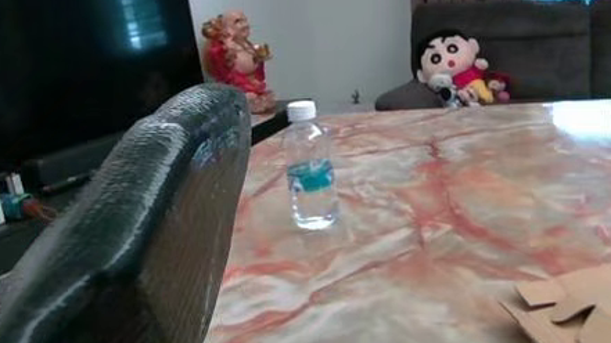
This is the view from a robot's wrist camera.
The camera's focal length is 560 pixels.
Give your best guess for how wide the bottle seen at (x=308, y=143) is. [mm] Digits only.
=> 46
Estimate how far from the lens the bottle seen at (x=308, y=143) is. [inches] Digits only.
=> 23.6
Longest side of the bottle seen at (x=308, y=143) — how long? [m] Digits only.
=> 0.139
